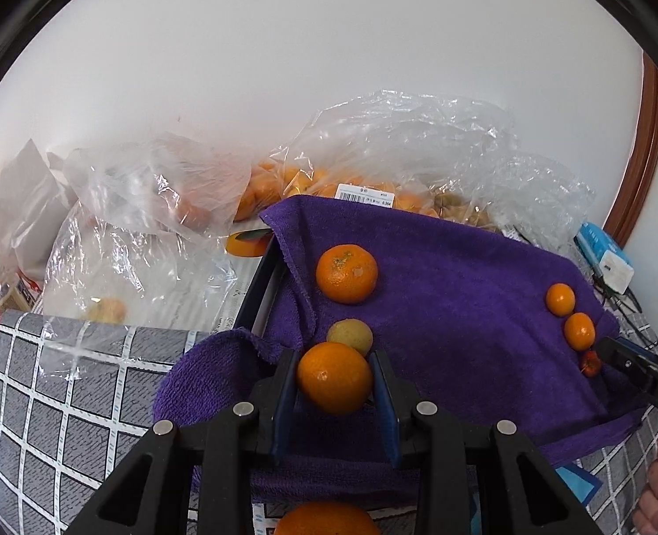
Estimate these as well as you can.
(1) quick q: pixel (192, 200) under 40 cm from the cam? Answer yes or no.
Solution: Yes.
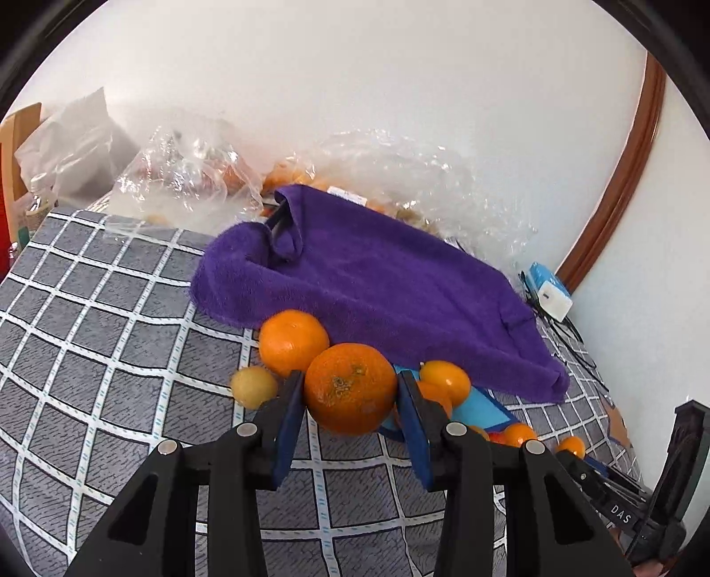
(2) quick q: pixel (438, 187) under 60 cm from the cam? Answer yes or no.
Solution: Yes.
